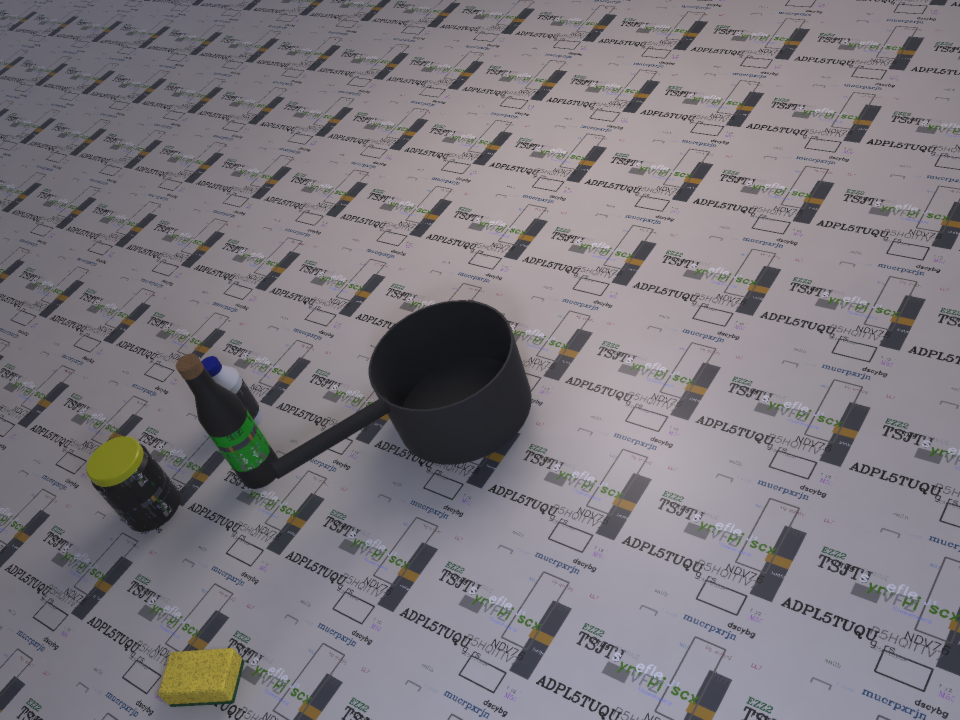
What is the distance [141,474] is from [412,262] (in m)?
0.563

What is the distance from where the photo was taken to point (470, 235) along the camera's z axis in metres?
1.735

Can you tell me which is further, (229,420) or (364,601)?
(229,420)

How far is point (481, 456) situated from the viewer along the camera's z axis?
4.581ft

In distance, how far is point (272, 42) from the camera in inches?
95.86

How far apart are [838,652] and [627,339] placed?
0.536 m

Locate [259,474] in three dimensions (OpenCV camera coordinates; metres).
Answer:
(-0.305, 0.158, 1.454)

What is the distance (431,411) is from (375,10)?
1.394 metres

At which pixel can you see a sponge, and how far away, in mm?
(201,677), 1240 mm

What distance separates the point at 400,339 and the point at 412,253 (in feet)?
1.030

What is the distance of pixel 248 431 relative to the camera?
4.627 feet

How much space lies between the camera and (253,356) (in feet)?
5.488

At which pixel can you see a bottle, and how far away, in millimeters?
(229, 425), 1383 millimeters

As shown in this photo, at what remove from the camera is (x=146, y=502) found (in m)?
1.431

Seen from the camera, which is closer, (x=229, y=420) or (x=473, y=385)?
(x=229, y=420)

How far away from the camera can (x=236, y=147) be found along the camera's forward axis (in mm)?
2146

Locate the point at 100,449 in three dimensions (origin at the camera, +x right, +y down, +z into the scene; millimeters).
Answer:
(-517, 122, 1433)

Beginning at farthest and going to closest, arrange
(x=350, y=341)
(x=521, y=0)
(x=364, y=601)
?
(x=521, y=0), (x=350, y=341), (x=364, y=601)

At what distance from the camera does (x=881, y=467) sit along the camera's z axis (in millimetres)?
1223
